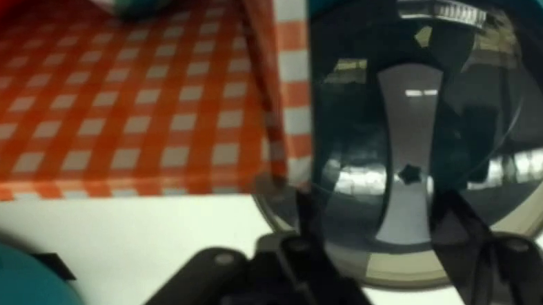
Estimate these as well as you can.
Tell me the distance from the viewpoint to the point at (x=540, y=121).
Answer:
approx. 0.161 metres
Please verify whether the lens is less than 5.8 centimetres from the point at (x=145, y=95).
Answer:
no
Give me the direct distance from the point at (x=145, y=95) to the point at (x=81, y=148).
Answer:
approx. 0.021 metres
